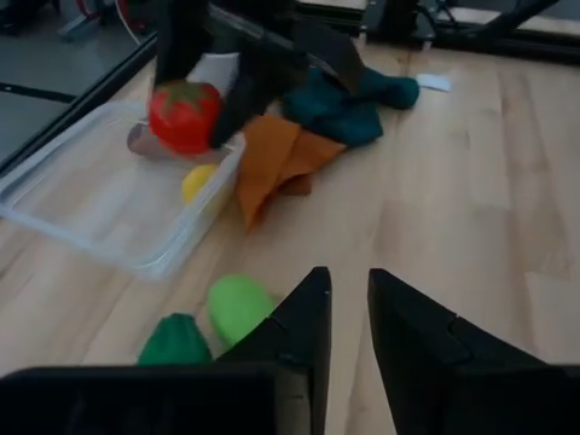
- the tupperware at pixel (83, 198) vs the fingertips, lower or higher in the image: higher
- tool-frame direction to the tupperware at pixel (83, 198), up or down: down
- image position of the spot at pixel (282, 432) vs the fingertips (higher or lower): lower
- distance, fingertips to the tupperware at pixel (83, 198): 0.395 m
